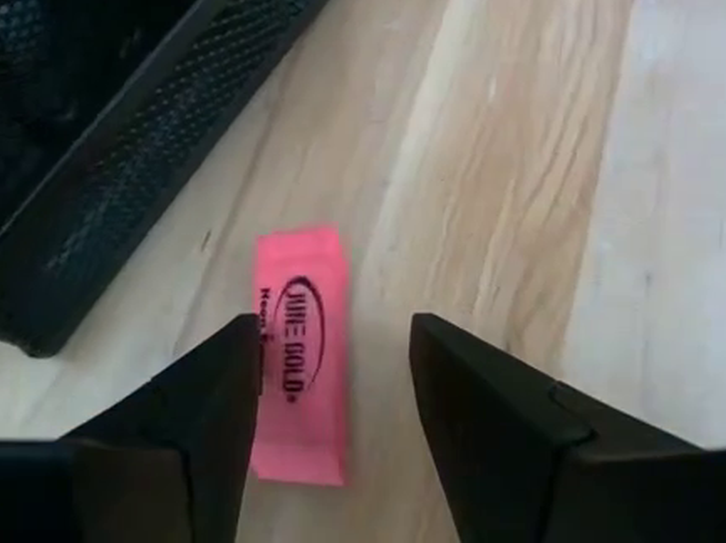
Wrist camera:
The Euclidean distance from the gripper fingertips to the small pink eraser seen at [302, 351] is 0.8 cm.
